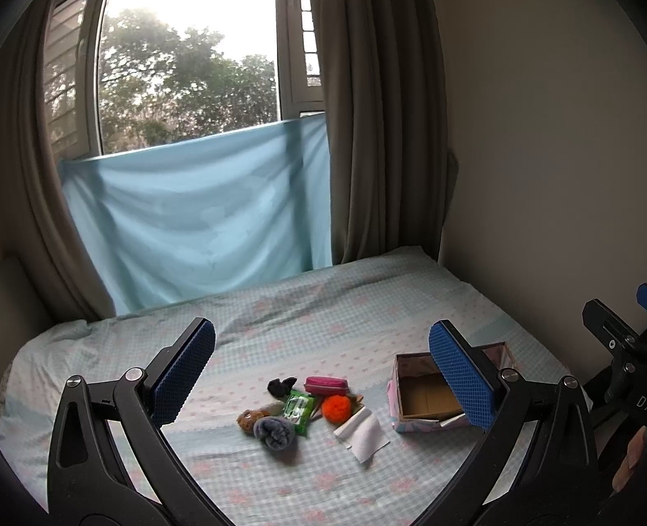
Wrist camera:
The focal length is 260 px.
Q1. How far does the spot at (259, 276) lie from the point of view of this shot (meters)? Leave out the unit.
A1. 1.117

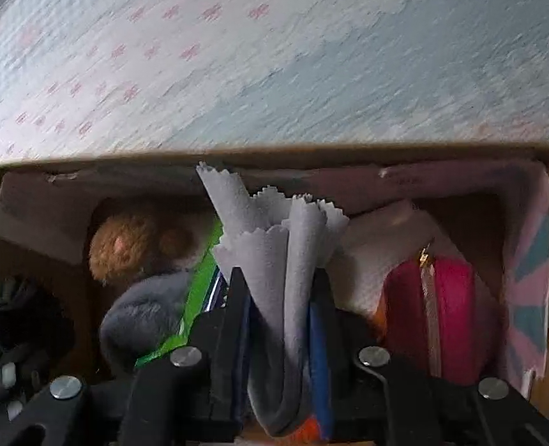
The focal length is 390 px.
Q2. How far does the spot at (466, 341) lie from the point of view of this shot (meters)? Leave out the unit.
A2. 0.139

